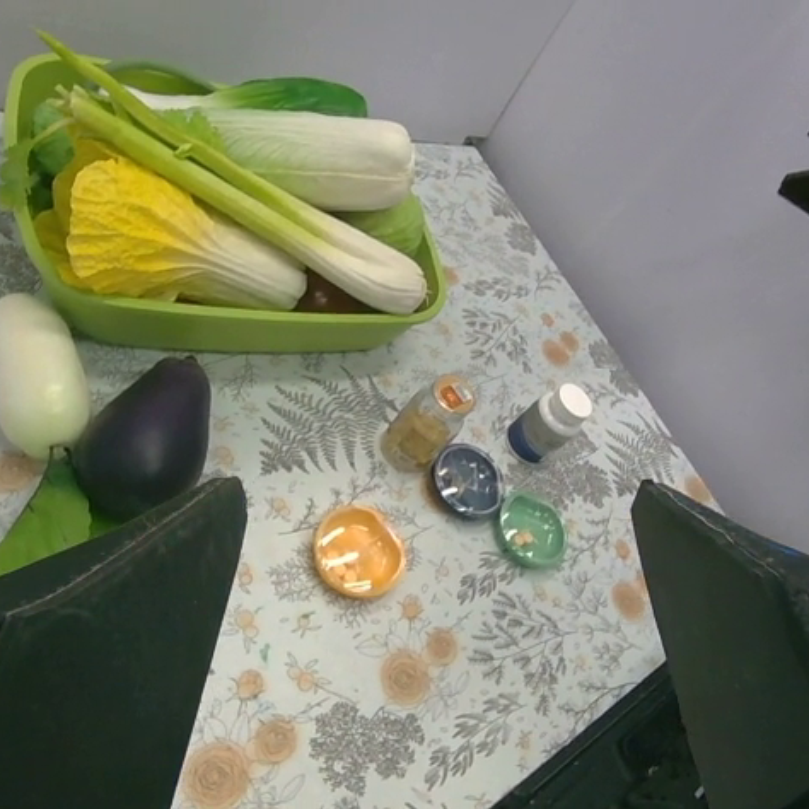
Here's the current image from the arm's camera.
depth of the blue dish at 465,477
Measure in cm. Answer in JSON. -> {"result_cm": 61.3}
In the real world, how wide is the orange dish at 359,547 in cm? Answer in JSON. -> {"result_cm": 7.1}
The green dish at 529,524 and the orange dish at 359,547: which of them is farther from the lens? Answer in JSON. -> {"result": "green dish"}
